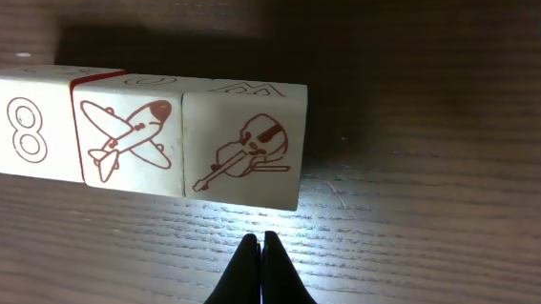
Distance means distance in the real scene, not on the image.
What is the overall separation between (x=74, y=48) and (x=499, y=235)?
0.161 metres

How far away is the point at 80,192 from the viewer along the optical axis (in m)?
0.124

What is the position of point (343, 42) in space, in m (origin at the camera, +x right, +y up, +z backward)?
(0.022, 0.033, -0.095)

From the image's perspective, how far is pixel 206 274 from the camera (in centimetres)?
13.1

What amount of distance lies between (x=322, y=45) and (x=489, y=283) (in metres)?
0.105

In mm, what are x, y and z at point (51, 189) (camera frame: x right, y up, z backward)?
(-93, -16, -125)

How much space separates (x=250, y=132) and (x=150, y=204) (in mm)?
69

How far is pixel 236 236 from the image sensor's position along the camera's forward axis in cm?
12.2

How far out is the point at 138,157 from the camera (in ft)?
0.265

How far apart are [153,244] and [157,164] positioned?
0.063 meters

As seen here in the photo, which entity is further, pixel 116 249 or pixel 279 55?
pixel 116 249

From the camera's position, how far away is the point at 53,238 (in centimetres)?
13.4

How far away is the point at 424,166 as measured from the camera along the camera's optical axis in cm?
10.5

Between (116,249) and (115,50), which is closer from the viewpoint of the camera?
(115,50)

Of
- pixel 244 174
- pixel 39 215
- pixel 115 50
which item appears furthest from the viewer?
pixel 39 215

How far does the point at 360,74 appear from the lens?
0.097 meters

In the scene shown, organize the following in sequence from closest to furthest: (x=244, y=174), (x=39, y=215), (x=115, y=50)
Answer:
(x=244, y=174)
(x=115, y=50)
(x=39, y=215)

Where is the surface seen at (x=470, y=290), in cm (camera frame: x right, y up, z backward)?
(7.4, -5.1, -11.9)

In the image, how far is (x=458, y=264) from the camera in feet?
0.380

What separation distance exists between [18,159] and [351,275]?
0.392 feet

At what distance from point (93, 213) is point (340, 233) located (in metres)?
0.101

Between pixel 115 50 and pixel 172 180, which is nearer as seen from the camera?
pixel 172 180

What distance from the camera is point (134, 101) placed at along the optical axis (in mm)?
76
